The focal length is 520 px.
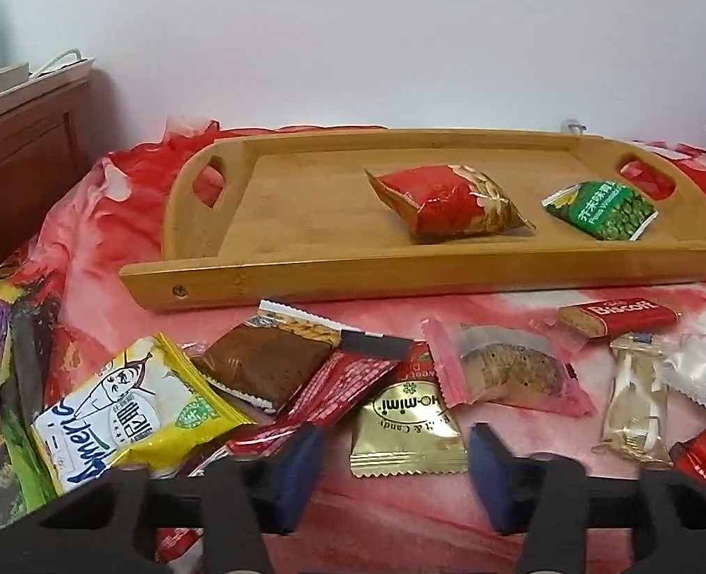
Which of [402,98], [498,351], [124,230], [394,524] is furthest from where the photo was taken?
[402,98]

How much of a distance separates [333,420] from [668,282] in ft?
0.698

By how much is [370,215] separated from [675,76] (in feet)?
1.928

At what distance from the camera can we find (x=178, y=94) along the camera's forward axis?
61.9cm

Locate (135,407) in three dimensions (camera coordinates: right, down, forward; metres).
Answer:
(-0.083, 0.044, 0.180)

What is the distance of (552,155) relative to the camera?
451 millimetres

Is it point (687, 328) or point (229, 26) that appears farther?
point (229, 26)

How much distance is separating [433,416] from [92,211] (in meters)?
0.357

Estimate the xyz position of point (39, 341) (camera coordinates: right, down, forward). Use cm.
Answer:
(-16.2, 2.6, 23.1)

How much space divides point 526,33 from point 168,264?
22.00 inches

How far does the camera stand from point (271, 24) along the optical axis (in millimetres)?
580

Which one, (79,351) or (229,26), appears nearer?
(79,351)

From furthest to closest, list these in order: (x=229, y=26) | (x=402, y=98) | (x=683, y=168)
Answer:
1. (x=402, y=98)
2. (x=229, y=26)
3. (x=683, y=168)

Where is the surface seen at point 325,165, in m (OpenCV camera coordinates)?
(-0.023, -0.100, 0.421)

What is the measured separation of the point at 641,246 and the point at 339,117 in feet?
1.560

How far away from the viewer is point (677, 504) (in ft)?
0.246

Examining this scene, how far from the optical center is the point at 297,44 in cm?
59.5

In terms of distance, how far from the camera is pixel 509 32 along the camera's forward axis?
1.924 ft

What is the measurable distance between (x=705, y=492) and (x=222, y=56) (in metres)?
0.660

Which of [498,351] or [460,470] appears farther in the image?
[498,351]

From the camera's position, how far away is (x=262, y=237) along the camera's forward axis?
0.309 metres

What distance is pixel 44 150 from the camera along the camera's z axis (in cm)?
46.1

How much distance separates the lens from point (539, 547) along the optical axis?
65 millimetres
